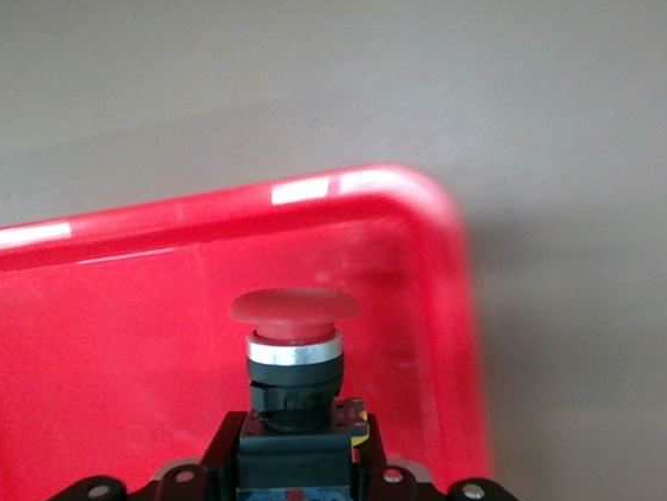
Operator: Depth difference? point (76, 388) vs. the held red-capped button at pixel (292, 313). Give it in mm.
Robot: 132 millimeters
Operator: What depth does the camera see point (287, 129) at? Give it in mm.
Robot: 229 millimeters
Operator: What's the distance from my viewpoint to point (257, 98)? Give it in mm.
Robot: 229 millimeters
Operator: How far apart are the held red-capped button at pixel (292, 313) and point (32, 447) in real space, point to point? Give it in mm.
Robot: 248 millimeters
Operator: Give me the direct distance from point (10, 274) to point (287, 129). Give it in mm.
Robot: 186 millimeters
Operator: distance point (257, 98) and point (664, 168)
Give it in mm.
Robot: 191 millimeters
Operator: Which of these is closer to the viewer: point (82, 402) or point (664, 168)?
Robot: Point (664, 168)
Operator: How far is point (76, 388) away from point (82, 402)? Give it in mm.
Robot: 9 millimeters
